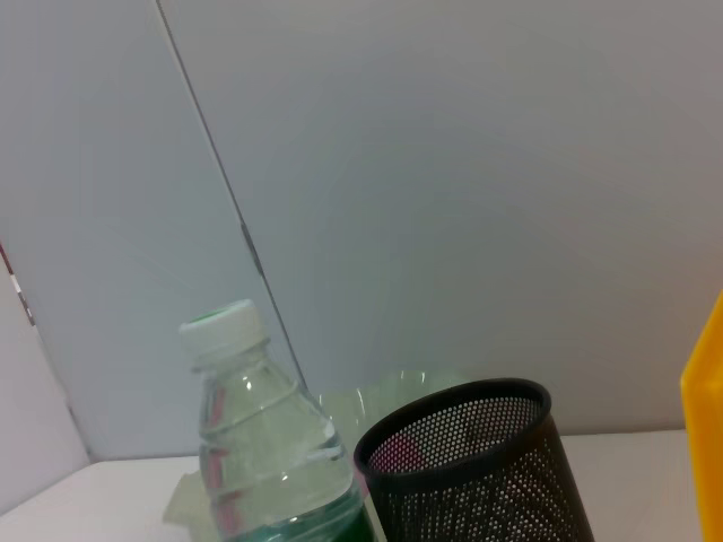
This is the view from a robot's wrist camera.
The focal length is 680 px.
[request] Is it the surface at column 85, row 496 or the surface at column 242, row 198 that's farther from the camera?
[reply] the surface at column 85, row 496
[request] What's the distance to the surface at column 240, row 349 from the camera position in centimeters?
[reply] about 27 cm
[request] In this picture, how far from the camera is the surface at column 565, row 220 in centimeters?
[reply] about 43 cm
